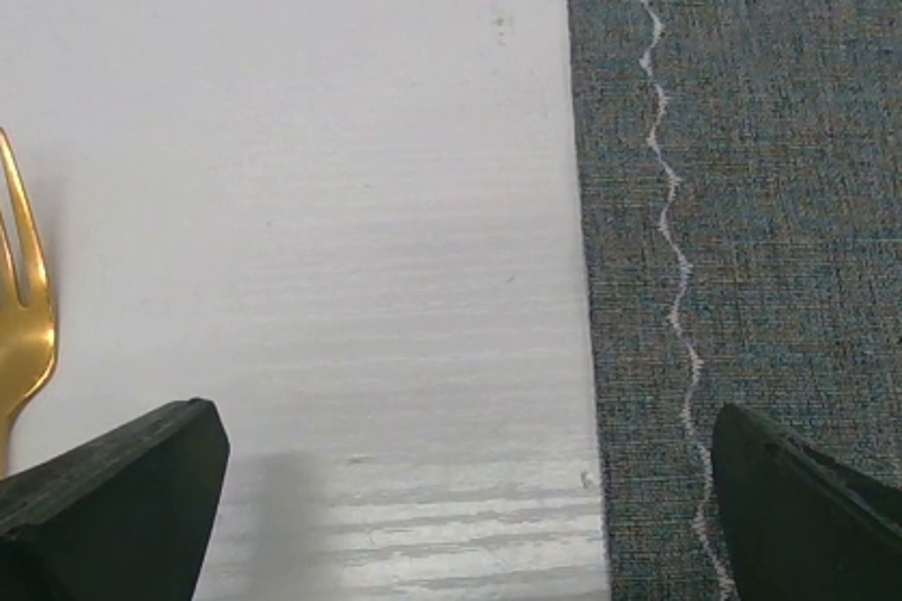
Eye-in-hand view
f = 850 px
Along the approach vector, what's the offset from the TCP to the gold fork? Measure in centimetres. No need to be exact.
3 cm

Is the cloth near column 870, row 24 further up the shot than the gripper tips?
yes

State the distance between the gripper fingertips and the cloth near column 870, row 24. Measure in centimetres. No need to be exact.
15 cm

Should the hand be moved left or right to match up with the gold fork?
left

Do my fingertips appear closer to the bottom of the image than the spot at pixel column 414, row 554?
no

